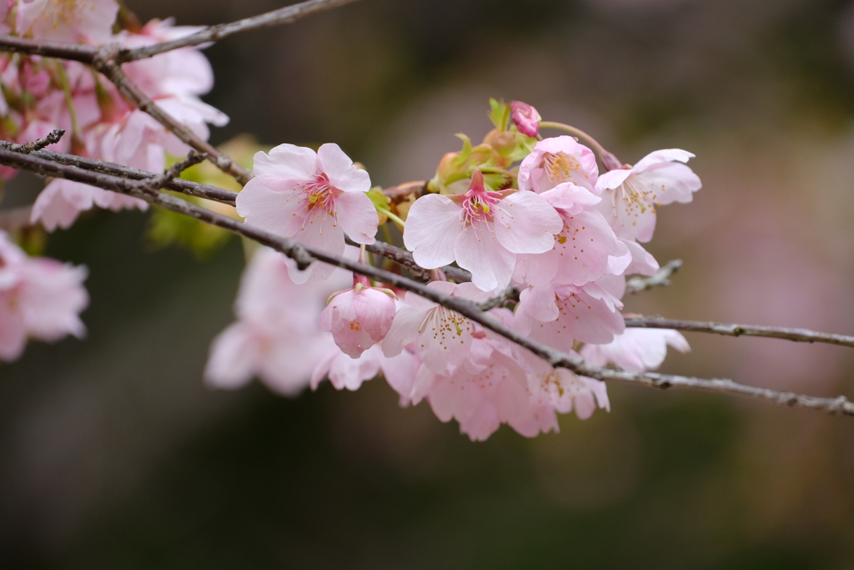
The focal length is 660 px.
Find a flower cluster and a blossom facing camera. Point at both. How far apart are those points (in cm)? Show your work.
Flower cluster: pixel (484, 238), depth ≈ 14.2 cm
Blossom facing camera: pixel (480, 229), depth ≈ 14.3 cm
Offset in the image plane ≈ 0.2 cm
Depth offset = 14.3 - 14.2 = 0.1 cm
Total distance = √(offset in the image plane² + depth offset²) = √(0.2² + 0.1²) = 0.2 cm
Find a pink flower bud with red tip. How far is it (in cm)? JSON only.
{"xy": [359, 316], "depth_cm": 13.8}
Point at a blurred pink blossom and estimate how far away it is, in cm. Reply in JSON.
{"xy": [636, 349], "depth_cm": 17.0}
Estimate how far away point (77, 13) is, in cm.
17.6
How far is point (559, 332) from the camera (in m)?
0.151
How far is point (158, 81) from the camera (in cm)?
19.6
